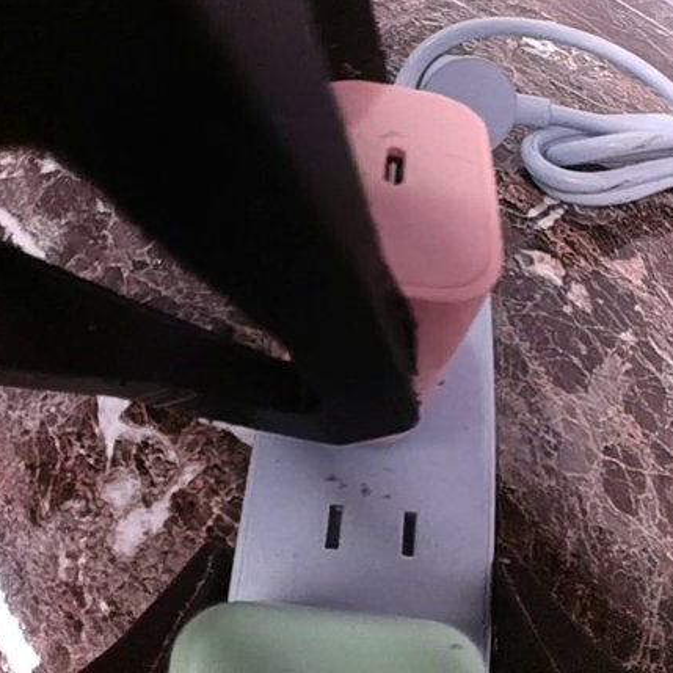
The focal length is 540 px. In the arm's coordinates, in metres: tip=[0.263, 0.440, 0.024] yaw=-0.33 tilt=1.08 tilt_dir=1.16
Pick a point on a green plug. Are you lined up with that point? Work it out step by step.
Green plug: pixel (323, 645)
Spot straight below the gripper: (358, 571)
Offset right in the picture ~ -0.009 m
Offset up in the picture ~ -0.014 m
Picture right, in the arm's axes = (cos(yaw), sin(yaw)) = (cos(-0.33), sin(-0.33)) = (0.946, -0.324)
Picture up, in the arm's axes = (-sin(yaw), cos(yaw)) = (0.324, 0.946)
Move = offset right * picture right + offset up * picture up = -0.009 * (0.946, -0.324) + (-0.014) * (0.324, 0.946) = (-0.013, -0.010) m
Target = tip + move = (0.263, 0.440) + (-0.013, -0.010) = (0.250, 0.430) m
Distance to move = sqrt((-0.013)**2 + (-0.010)**2) = 0.016 m
Lined up (within 0.02 m)? 0.016 < 0.02, so yes
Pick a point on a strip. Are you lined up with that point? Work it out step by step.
Strip: pixel (371, 494)
Spot straight below the gripper: (358, 571)
Offset right in the picture ~ 0.000 m
Offset up in the picture ~ 0.012 m
Picture right, in the arm's axes = (cos(yaw), sin(yaw)) = (cos(-0.33), sin(-0.33)) = (0.946, -0.324)
Picture up, in the arm's axes = (-sin(yaw), cos(yaw)) = (0.324, 0.946)
Move = offset right * picture right + offset up * picture up = 0.000 * (0.946, -0.324) + 0.012 * (0.324, 0.946) = (0.004, 0.011) m
Target = tip + move = (0.263, 0.440) + (0.004, 0.011) = (0.267, 0.451) m
Distance to move = sqrt(0.004**2 + 0.011**2) = 0.012 m
Lined up (within 0.02 m)? 0.012 < 0.02, so yes
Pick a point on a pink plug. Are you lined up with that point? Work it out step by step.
Pink plug: pixel (435, 201)
Spot straight below the gripper: (358, 571)
Offset right in the picture ~ 0.001 m
Offset up in the picture ~ 0.035 m
Picture right, in the arm's axes = (cos(yaw), sin(yaw)) = (cos(-0.33), sin(-0.33)) = (0.946, -0.324)
Picture up, in the arm's axes = (-sin(yaw), cos(yaw)) = (0.324, 0.946)
Move = offset right * picture right + offset up * picture up = 0.001 * (0.946, -0.324) + 0.035 * (0.324, 0.946) = (0.012, 0.033) m
Target = tip + move = (0.263, 0.440) + (0.012, 0.033) = (0.275, 0.473) m
Distance to move = sqrt(0.012**2 + 0.033**2) = 0.035 m
Lined up (within 0.02 m)? 0.035 >= 0.02, so no
